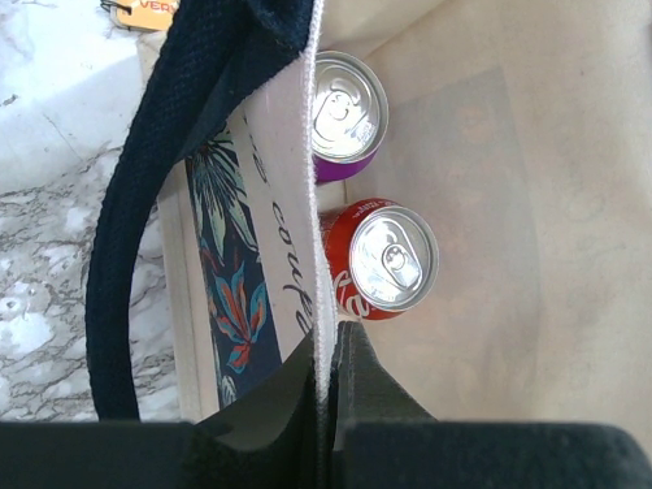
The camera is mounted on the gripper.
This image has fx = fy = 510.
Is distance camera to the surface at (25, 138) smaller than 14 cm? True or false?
False
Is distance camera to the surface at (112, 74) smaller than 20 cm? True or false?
False
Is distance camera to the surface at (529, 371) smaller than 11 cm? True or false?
False
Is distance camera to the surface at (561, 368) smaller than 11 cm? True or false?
False
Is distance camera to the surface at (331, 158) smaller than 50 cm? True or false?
True
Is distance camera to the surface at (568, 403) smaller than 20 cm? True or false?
False
